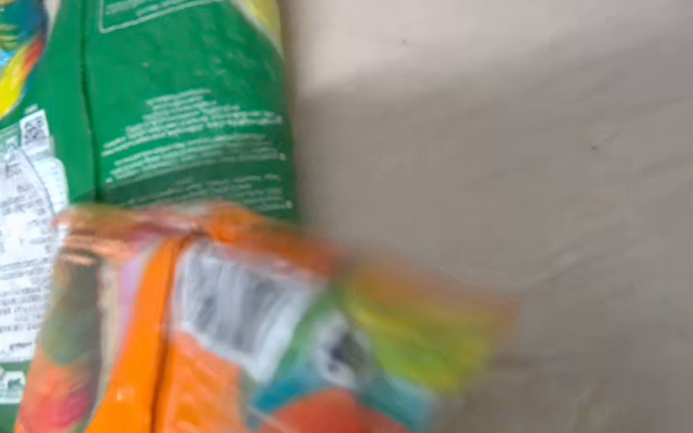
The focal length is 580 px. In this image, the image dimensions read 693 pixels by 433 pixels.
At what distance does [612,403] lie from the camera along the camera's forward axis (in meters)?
0.131

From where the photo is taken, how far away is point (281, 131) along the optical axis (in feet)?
0.529

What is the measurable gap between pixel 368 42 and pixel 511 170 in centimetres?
5.4

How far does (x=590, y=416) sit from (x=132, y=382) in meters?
0.094

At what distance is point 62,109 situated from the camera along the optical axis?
169mm

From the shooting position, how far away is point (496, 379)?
0.140 meters

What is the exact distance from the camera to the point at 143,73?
0.162m

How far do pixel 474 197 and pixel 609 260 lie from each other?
3.1 centimetres

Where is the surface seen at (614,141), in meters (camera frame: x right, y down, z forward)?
(0.056, -0.015, 0.143)

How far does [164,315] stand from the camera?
0.102 m

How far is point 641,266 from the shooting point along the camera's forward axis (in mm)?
135

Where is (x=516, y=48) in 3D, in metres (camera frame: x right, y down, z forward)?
(0.039, -0.038, 0.156)

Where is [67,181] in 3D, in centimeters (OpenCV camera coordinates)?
(-8.5, -1.0, 16.5)

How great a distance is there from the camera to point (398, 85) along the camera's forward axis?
6.57 inches

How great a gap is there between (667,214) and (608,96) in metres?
0.028

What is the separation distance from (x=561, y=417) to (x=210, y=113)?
0.107m

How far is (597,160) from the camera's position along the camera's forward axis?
0.143m

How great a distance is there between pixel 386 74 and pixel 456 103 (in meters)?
0.022
